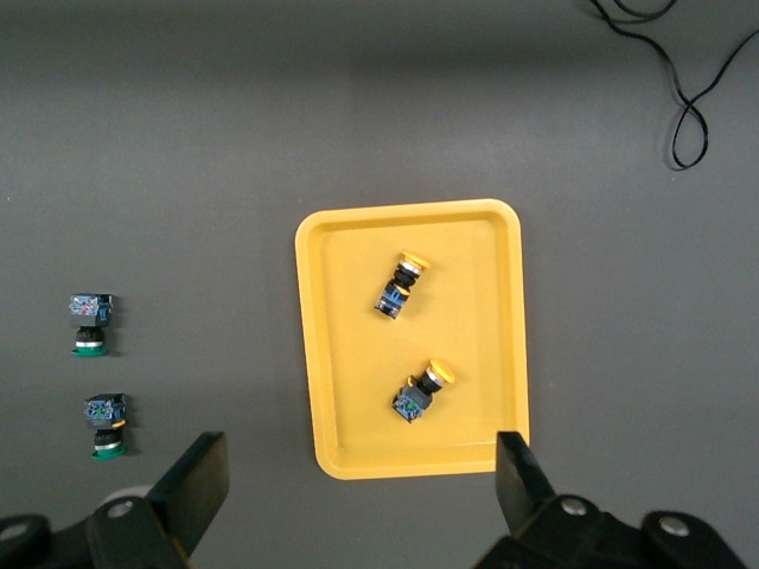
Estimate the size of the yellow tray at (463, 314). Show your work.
True size ~ 33.0 cm
Edge pixels: (405, 206), (425, 474)
Size in the image = sqrt((425 - 405)**2 + (474 - 206)**2) = 269 px
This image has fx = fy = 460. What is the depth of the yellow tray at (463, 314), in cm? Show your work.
Depth = focal length * true size / size in the image = 460 * 33.0 / 269 = 56.4 cm
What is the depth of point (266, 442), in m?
0.603
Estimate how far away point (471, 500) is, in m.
0.601
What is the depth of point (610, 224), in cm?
55.7
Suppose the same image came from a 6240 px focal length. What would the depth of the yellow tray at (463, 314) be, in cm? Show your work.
Depth = focal length * true size / size in the image = 6240 * 33.0 / 269 = 765.5 cm
